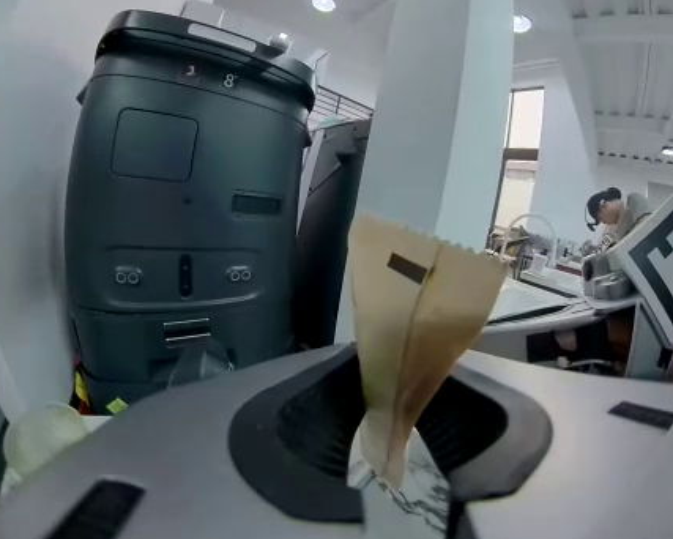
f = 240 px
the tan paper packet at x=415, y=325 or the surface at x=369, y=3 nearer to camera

tan paper packet at x=415, y=325

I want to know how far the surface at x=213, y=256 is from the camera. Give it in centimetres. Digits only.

49.4

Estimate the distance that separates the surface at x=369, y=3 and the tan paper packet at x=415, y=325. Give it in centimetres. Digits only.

603.1

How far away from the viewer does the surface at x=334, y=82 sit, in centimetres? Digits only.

450.9

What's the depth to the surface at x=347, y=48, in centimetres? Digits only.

403.5

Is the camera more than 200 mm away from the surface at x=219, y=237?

Yep.

